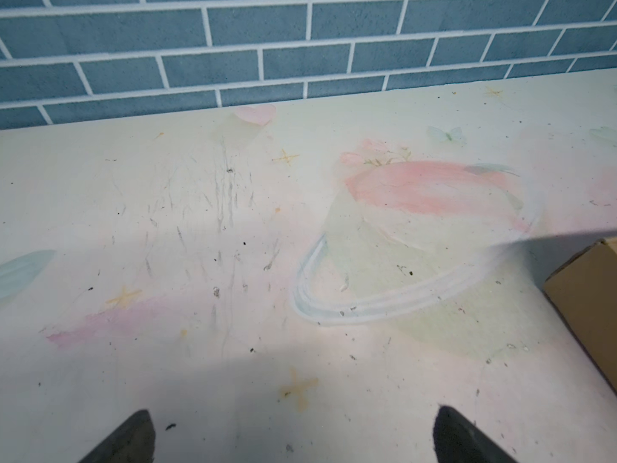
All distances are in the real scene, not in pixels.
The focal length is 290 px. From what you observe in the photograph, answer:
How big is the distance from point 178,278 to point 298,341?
0.101 metres

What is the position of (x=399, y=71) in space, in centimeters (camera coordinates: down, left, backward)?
(-22.1, -13.3, -45.8)

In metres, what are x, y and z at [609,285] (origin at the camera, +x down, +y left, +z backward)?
(0.031, -0.180, -0.181)

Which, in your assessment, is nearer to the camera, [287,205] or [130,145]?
[287,205]

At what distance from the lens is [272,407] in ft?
0.518

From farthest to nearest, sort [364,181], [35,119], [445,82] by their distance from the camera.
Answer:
[445,82]
[35,119]
[364,181]

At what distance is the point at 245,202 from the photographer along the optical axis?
0.876 feet

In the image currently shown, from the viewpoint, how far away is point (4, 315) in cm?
18.2

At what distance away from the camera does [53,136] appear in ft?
1.038

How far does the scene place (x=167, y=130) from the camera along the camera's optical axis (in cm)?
33.3

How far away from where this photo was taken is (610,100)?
441mm

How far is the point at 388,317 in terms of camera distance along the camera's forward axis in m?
0.200

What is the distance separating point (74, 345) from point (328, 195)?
0.734 ft

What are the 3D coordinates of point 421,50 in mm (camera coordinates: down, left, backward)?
(-241, -161, -446)

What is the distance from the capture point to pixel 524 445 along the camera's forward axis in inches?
6.14

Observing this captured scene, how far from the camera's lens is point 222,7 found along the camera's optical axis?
1.129 ft

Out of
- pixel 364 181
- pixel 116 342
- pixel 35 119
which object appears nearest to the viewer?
pixel 116 342

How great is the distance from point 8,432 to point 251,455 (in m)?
0.135

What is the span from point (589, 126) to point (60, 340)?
23.04 inches

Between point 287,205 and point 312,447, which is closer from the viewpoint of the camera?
point 312,447

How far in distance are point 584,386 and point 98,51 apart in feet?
1.725

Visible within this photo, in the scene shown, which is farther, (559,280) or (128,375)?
(559,280)

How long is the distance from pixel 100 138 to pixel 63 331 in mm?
225
